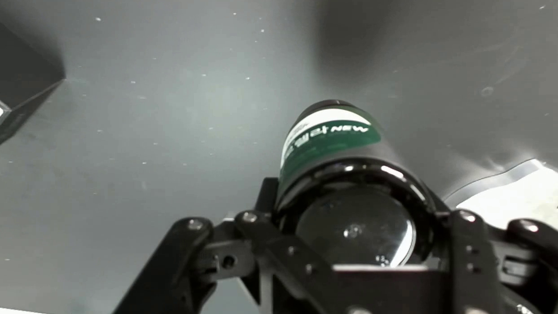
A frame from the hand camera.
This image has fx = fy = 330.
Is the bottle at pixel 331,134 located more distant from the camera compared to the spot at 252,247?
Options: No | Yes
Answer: Yes
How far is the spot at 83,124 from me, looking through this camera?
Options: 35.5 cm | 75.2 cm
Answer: 35.5 cm
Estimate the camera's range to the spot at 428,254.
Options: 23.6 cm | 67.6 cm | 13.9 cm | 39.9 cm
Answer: 13.9 cm
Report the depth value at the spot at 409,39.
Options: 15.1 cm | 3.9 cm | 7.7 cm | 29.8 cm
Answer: 29.8 cm
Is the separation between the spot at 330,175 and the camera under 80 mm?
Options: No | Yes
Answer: No
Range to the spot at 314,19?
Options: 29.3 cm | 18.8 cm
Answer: 29.3 cm
